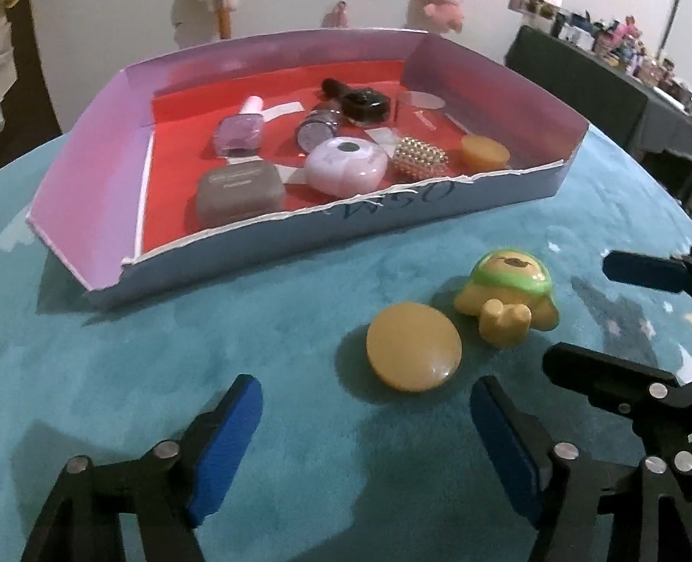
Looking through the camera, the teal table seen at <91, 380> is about 12.2 cm away.
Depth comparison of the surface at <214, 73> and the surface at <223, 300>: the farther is the surface at <214, 73>.
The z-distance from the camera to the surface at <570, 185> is 23.8 cm.
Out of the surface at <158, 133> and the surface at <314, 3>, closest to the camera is the surface at <158, 133>.
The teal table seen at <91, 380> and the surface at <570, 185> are 35.6 cm apart.
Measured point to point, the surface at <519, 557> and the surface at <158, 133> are 37.1 cm apart.
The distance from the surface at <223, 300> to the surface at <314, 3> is 115.2 cm.
